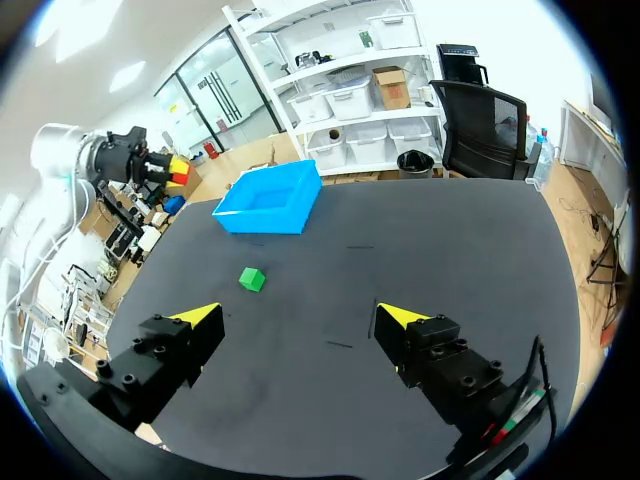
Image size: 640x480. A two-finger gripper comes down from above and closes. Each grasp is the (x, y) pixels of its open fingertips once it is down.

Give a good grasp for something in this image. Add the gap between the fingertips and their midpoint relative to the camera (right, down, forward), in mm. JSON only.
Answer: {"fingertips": [[244, 300], [266, 264]], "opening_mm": 80, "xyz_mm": [-96, 86, 366]}

